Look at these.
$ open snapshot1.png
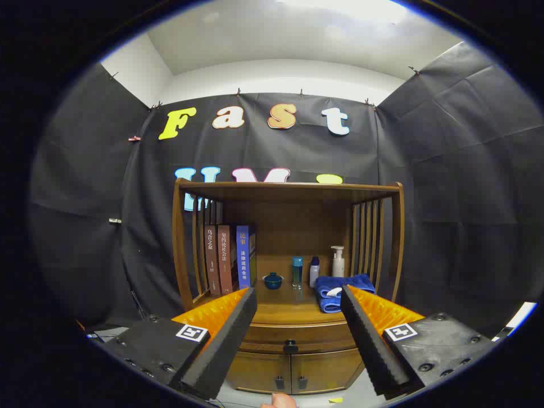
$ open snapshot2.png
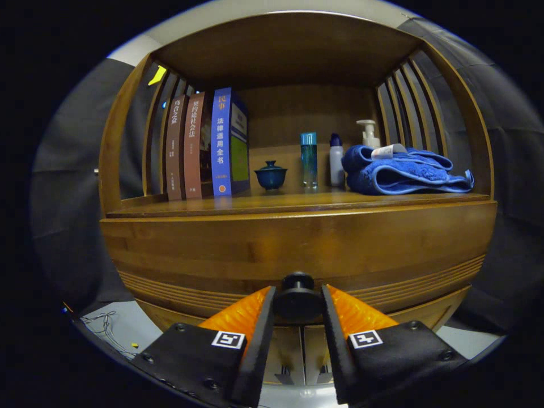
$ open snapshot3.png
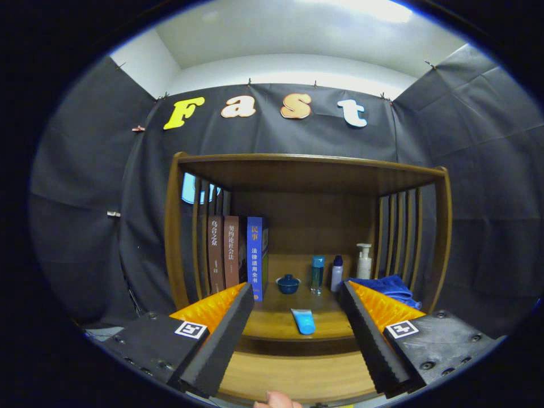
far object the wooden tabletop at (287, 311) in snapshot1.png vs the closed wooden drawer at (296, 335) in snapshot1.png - The wooden tabletop.
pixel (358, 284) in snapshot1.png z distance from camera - 443 millimetres.
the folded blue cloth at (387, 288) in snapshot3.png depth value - 347 millimetres.
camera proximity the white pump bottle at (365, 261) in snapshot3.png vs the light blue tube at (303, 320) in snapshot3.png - The light blue tube.
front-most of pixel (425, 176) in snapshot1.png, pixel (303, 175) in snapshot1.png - Pixel (425, 176) in snapshot1.png.
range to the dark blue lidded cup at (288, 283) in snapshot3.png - 489 millimetres.
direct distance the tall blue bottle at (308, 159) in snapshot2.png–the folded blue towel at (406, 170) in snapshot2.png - 233 millimetres.
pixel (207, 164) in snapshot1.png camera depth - 1134 millimetres.
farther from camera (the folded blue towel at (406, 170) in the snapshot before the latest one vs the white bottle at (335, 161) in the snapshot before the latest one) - The white bottle.
